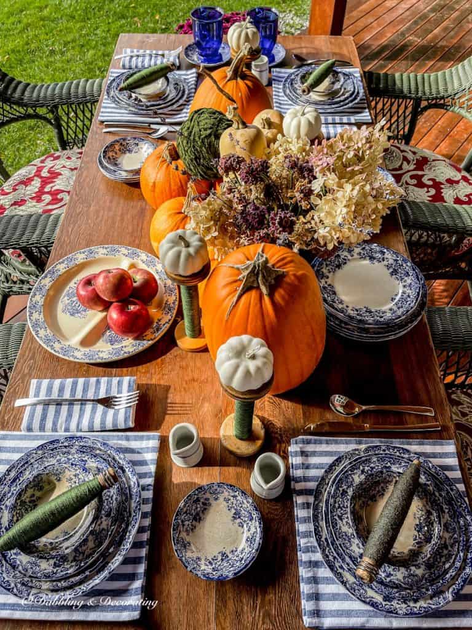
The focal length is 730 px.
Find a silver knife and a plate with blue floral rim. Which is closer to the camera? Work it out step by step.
Silver knife: at (366, 427), depth ≈ 124.6 cm
Plate with blue floral rim: at (417, 534), depth ≈ 111.4 cm
Comparison: 111.4 < 124.6
Closer: plate with blue floral rim
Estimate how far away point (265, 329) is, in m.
1.178
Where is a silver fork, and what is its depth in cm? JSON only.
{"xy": [102, 400], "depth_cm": 127.8}
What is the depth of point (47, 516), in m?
1.022
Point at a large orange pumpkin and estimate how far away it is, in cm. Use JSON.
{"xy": [267, 309], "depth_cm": 116.9}
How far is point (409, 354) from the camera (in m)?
1.357
